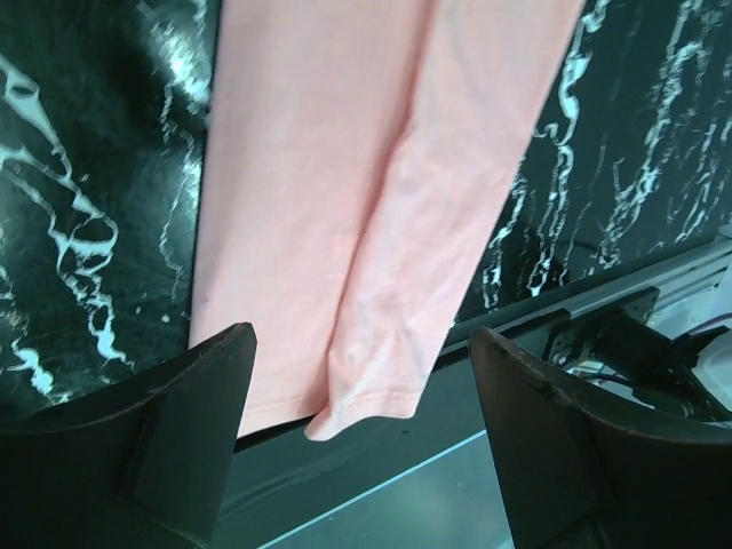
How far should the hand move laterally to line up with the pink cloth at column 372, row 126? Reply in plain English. That's 0.4 cm to the right.
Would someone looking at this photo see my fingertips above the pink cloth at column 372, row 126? No.
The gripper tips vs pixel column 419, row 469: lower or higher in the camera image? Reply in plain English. The gripper tips are higher in the camera image.
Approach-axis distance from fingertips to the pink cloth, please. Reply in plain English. 14.5 cm more.
